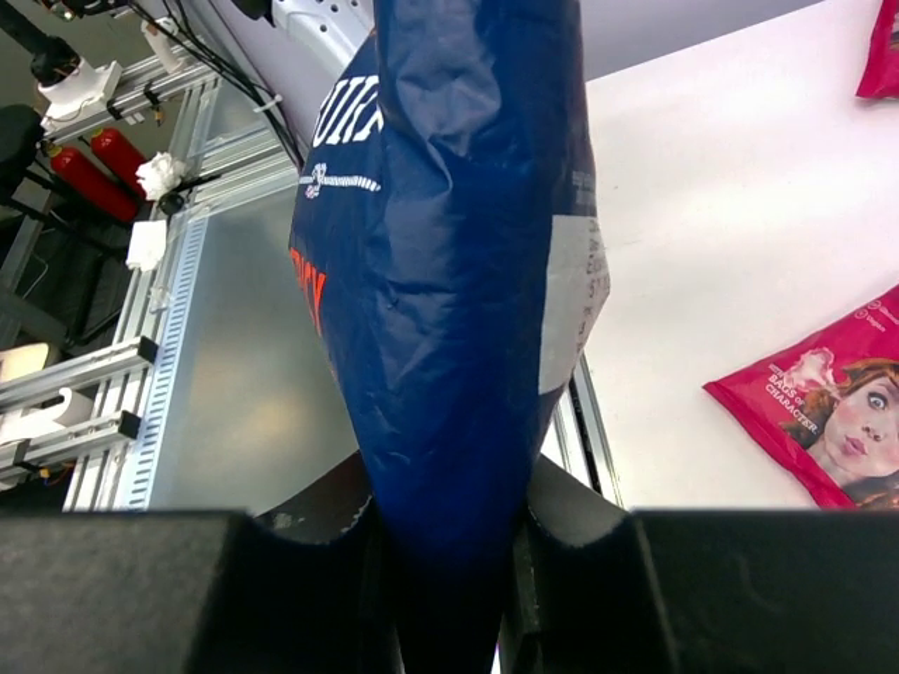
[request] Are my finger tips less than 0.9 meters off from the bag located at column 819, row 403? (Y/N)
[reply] Y
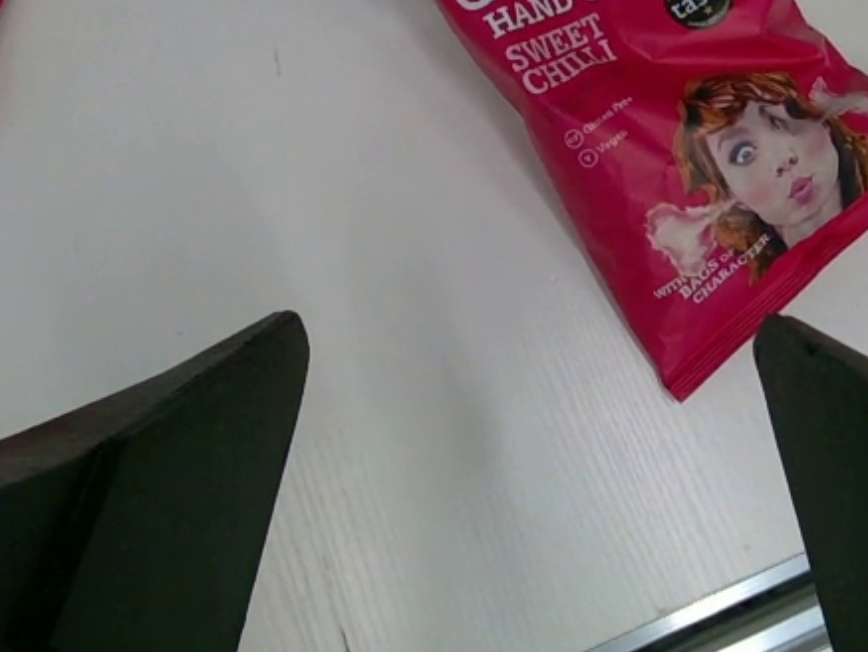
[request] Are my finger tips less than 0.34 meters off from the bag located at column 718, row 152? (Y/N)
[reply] Y
